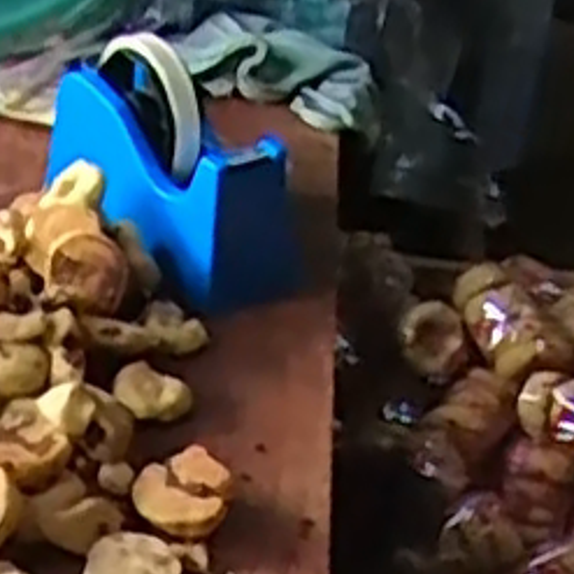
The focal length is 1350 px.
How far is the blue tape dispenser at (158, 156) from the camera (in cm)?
72.8
